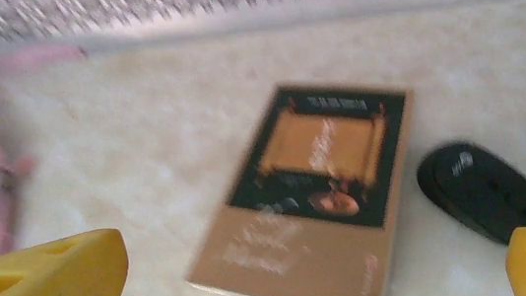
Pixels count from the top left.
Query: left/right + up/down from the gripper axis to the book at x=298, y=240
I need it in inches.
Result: left: 0.5 in, then down: 5.7 in
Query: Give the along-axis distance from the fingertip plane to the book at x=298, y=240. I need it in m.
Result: 0.147 m
